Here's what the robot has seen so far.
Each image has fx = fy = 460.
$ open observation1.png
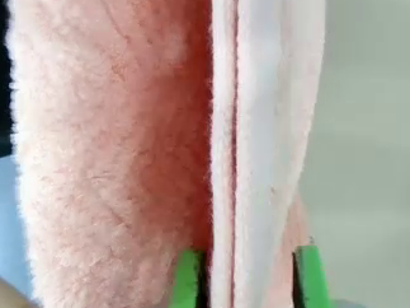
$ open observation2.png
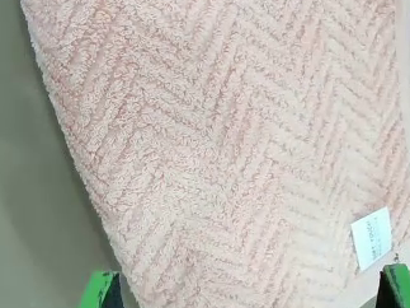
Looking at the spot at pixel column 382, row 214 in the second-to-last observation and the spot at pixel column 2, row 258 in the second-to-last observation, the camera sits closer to the spot at pixel column 382, row 214 in the second-to-last observation.
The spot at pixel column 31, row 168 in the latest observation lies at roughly 22.4 cm from the camera.
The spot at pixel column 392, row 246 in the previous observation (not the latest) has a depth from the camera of 49.7 cm.
